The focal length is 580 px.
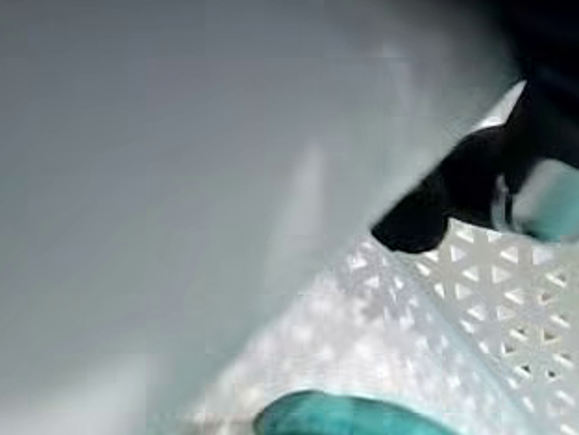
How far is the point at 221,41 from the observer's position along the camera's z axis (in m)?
0.062

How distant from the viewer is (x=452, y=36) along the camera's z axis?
0.241ft

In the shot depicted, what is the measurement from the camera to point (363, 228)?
0.250ft

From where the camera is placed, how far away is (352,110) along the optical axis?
0.071 m

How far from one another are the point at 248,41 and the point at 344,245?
0.092ft

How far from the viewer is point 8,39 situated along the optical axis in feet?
0.175

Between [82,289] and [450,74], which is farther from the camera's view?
[450,74]

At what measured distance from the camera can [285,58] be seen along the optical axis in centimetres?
6.5

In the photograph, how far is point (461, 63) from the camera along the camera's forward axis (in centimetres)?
7.5

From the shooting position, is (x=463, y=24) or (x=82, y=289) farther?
(x=463, y=24)

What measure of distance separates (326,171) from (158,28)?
2.5 cm

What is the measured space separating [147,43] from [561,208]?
69 millimetres

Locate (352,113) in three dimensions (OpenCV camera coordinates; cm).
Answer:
(0.8, -1.3, 7.1)

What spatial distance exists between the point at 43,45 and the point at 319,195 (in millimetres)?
34

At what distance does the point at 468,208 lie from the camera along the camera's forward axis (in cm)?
10.5

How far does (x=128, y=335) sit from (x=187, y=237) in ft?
0.035

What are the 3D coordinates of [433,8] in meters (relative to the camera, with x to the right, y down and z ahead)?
(0.019, -0.027, 0.073)

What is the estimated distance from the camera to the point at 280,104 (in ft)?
0.212

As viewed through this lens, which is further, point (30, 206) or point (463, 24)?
point (463, 24)

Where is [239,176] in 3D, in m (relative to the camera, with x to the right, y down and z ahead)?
(-0.005, -0.004, 0.062)

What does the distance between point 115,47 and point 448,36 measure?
0.042 meters
